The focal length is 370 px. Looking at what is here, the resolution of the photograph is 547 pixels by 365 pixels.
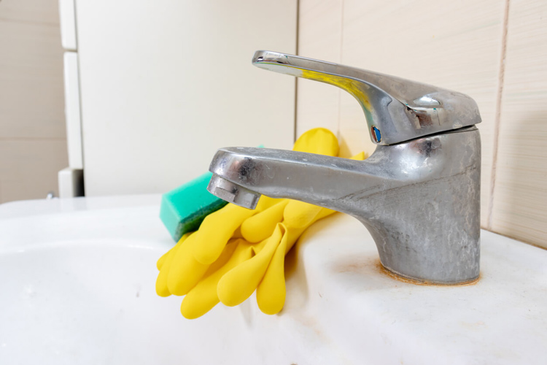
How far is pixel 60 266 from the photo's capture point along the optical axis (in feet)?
1.42

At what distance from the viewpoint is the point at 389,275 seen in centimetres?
25

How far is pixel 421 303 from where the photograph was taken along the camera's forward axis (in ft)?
0.71

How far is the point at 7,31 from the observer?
93 cm

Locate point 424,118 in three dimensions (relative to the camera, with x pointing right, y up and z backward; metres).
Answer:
(0.09, 0.04, -0.22)

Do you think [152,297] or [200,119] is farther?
[200,119]

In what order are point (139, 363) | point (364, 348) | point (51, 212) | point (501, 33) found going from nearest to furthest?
1. point (364, 348)
2. point (501, 33)
3. point (139, 363)
4. point (51, 212)

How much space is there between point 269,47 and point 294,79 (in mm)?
73

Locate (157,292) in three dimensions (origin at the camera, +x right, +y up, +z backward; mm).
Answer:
(-100, -95, -325)

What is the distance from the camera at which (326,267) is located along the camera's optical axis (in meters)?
0.27

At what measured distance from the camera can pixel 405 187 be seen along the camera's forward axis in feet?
0.74

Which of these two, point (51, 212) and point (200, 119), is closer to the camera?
point (51, 212)

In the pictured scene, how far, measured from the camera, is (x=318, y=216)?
36 centimetres

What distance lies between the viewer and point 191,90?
25.6 inches

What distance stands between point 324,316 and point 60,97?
1012 mm

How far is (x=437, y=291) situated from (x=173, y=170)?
1.72 ft

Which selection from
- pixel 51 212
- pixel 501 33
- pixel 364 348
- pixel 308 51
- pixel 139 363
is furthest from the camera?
pixel 308 51

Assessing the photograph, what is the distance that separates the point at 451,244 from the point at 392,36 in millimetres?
272

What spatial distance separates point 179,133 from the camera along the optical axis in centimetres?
65

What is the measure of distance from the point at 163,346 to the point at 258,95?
45 cm

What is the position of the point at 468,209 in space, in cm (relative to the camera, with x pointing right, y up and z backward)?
(12, -2, -24)

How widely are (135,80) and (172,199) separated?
1.03 feet

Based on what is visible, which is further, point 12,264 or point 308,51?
point 308,51
